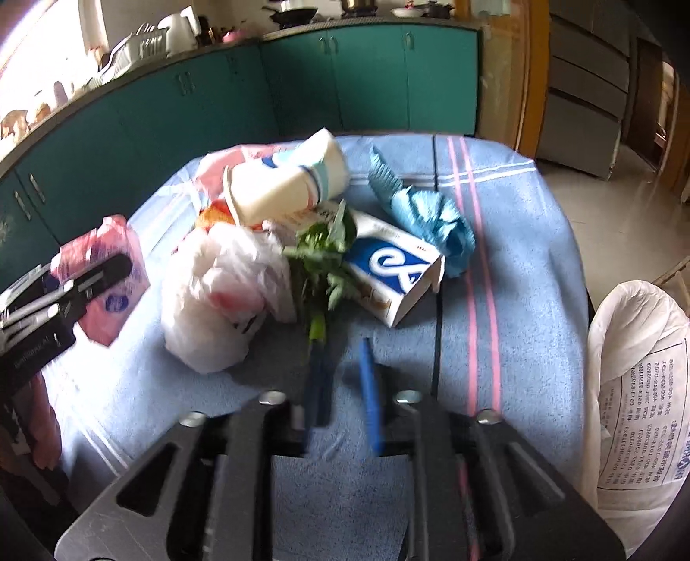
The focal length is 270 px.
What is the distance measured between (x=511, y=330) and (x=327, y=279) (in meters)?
0.111

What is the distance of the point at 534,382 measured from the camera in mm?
108

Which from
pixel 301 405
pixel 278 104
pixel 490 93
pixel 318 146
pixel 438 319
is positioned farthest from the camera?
pixel 278 104

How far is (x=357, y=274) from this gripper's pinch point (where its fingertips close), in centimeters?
4.4

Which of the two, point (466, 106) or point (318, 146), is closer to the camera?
point (318, 146)

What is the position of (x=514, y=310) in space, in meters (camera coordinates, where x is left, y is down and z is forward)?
(-0.106, 0.019, 0.138)

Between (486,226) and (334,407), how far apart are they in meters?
0.169

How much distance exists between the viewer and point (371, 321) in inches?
5.93

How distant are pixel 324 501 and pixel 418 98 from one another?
170.4 centimetres

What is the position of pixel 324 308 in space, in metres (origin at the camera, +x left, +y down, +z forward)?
(0.009, 0.015, 0.142)

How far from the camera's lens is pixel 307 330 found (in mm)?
145

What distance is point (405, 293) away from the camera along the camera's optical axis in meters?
0.133

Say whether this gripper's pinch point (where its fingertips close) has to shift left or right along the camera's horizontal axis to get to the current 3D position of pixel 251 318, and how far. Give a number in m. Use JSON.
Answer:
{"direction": "left", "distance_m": 0.047}

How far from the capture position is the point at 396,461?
10.1 cm

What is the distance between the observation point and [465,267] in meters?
0.158

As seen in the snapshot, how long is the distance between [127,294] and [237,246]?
0.293 ft

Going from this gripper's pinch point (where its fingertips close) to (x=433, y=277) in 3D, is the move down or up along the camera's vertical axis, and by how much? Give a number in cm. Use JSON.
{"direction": "up", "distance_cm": 3.8}

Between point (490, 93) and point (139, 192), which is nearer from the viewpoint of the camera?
point (139, 192)

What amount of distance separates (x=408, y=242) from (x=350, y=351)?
2.80 inches

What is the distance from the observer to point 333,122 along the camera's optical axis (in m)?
1.468

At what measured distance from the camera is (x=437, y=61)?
1.030 m

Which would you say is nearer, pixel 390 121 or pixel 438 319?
pixel 438 319

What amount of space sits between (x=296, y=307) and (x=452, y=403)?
0.097m

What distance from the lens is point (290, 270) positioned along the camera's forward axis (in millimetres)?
137

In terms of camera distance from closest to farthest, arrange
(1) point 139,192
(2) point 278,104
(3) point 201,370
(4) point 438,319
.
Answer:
(3) point 201,370 < (4) point 438,319 < (1) point 139,192 < (2) point 278,104

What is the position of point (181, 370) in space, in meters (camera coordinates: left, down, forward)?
(0.104, 0.059, 0.143)

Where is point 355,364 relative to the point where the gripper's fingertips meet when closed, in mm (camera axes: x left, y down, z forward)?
(-6, 8, 6)
